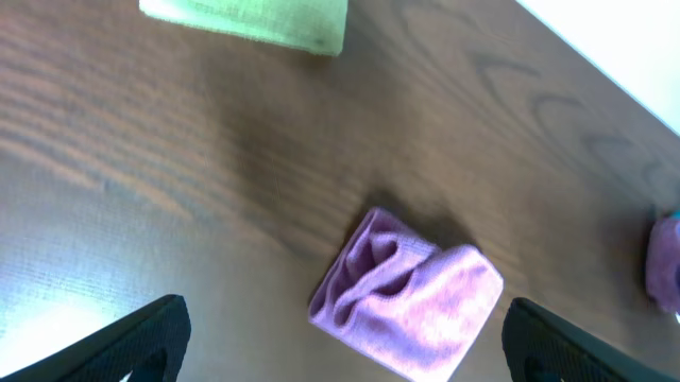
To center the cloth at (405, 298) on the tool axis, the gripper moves 4.6 cm right and 11.0 cm down.
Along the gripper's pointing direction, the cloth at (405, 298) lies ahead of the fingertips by 12.2 cm.
